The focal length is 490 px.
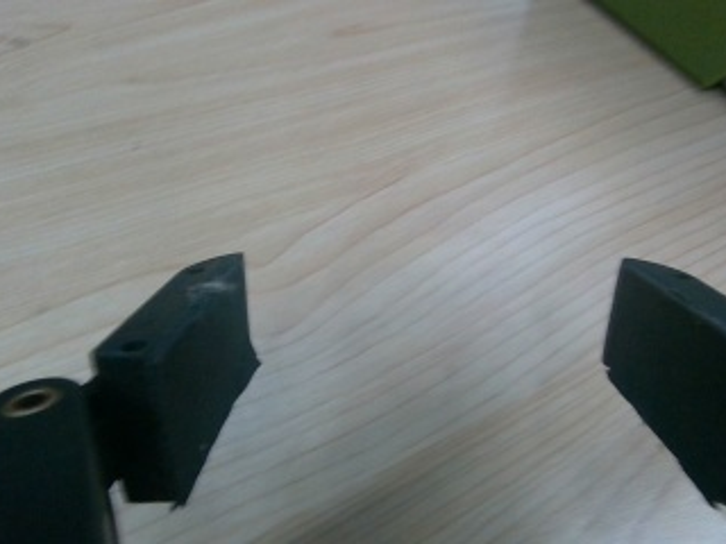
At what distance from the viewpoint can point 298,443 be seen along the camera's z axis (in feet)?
0.438

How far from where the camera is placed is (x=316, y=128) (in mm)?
196

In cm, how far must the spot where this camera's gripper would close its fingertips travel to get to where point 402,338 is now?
3.8

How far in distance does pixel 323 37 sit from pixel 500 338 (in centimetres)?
16.2

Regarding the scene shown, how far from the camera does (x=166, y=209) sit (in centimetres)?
17.6

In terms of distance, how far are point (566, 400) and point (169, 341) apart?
0.364ft

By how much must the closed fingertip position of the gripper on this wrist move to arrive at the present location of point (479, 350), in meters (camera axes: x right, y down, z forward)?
(0.021, 0.016, 0.033)

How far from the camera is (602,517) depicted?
4.75 inches

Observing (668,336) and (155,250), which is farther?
(155,250)

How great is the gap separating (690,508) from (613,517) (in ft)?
0.067

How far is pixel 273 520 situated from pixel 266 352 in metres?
0.046

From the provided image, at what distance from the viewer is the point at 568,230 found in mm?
169

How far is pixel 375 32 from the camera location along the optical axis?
22.9 cm

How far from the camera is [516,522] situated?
0.121 meters

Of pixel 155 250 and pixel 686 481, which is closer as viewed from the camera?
pixel 686 481

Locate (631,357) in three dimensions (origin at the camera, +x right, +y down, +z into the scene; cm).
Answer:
(5.2, 1.6, 9.2)

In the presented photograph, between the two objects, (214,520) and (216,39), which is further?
(216,39)

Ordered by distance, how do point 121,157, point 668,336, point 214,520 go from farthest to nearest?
1. point 121,157
2. point 214,520
3. point 668,336

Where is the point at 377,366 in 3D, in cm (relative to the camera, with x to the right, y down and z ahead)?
(0.5, 2.8, 14.5)

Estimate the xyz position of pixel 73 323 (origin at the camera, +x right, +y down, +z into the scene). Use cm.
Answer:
(-8.8, 1.6, 15.3)

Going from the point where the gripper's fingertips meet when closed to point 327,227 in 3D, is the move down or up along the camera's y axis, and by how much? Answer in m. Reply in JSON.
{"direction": "up", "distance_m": 0.023}

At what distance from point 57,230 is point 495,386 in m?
0.153

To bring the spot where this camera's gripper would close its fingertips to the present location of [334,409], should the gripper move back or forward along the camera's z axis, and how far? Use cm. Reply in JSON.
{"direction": "forward", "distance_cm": 2.5}

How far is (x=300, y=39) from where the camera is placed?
226mm

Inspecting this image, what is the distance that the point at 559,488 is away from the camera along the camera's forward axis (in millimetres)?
125

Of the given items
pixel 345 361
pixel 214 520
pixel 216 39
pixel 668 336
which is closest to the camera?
pixel 668 336

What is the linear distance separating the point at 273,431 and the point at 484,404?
0.193ft
